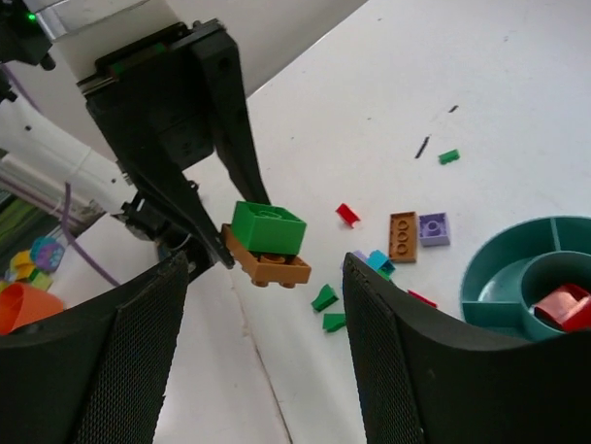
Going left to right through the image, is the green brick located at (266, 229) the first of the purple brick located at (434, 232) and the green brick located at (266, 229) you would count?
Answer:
yes
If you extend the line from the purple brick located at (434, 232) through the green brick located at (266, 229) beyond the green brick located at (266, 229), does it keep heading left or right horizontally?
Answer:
left
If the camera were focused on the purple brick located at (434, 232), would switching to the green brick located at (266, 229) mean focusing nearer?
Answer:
yes
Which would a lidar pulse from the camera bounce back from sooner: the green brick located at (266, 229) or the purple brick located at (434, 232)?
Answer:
the green brick
